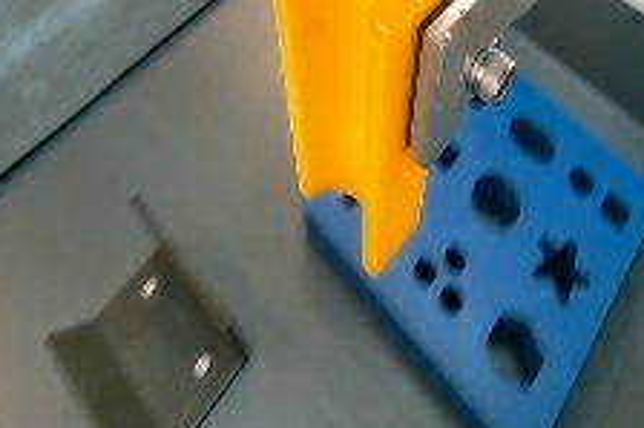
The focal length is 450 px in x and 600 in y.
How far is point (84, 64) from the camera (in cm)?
48.5
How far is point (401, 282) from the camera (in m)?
0.361
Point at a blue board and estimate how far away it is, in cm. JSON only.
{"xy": [530, 228], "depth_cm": 38.2}
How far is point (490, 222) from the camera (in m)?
0.431
